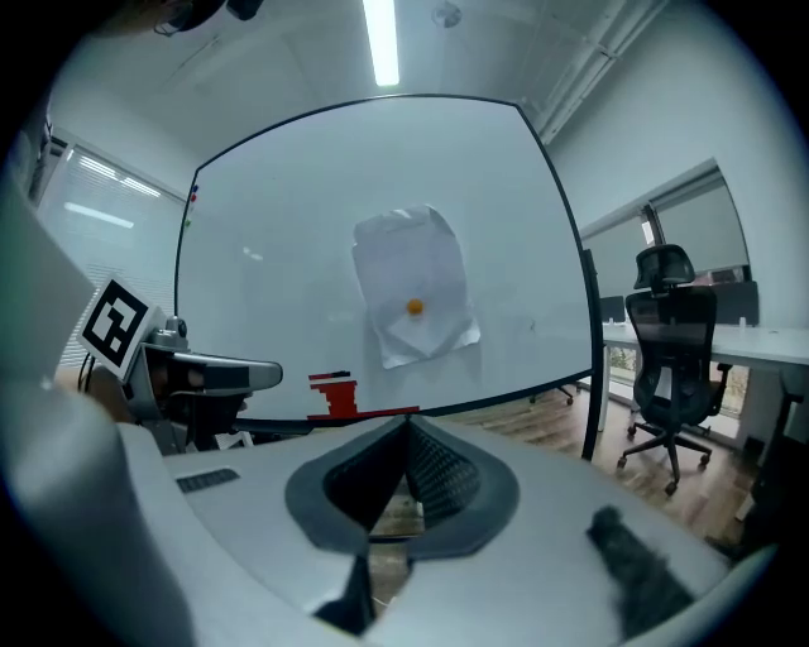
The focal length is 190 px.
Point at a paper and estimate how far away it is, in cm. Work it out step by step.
Pixel: (408, 262)
Endpoints: (395, 210), (432, 357)
Size in the image = sqrt((432 - 395)^2 + (357 - 210)^2) = 152 px
True size: about 29.5 cm
Depth = focal length * true size / size in the image = 190 * 29.5 / 152 = 36.9 cm
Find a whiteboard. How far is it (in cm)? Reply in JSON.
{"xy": [268, 286], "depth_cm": 37.8}
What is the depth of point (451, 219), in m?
0.382
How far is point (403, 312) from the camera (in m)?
0.376
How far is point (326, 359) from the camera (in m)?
0.378
